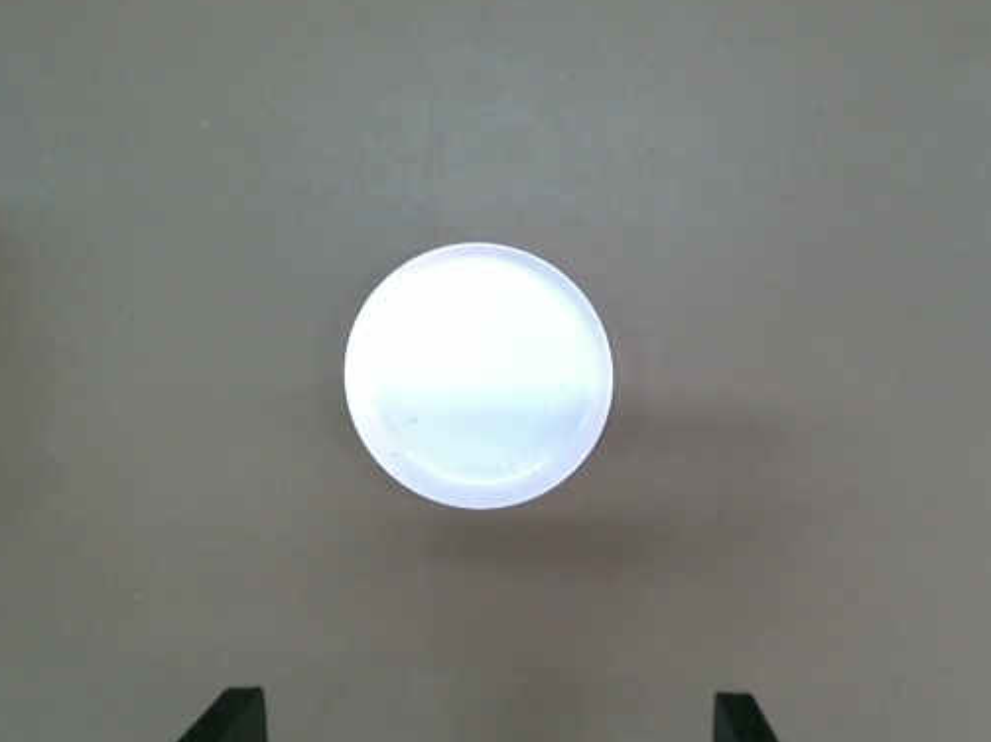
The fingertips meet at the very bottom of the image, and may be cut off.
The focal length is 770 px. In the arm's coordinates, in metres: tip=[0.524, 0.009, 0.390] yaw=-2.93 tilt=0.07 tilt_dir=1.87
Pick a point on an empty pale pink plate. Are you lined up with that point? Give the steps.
Empty pale pink plate: pixel (481, 376)
Going straight down, the gripper lands at: (524, 416)
Offset right in the image ≈ -0.030 m
Offset up in the image ≈ 0.029 m
Image right, in the arm's axes = (cos(yaw), sin(yaw)) = (cos(-2.93), sin(-2.93)) = (-0.978, -0.210)
Image up, in the arm's axes = (-sin(yaw), cos(yaw)) = (0.210, -0.978)
Move = offset right * image right + offset up * image up = -0.030 * (-0.978, -0.210) + 0.029 * (0.210, -0.978) = (0.035, -0.022) m
New position = tip + move = (0.524, 0.009) + (0.035, -0.022) = (0.559, -0.013) m
Length of the move = sqrt(0.035^2 + (-0.022)^2) = 0.041 m
Lined up (within 0.02 m)? 0.041 >= 0.02, so no
